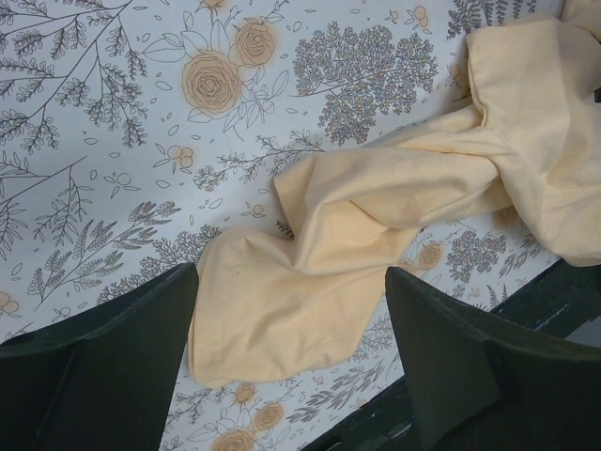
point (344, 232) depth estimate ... 27 cm
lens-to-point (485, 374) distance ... 7 cm
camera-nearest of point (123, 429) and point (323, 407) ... Point (123, 429)
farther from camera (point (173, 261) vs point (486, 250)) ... Point (486, 250)
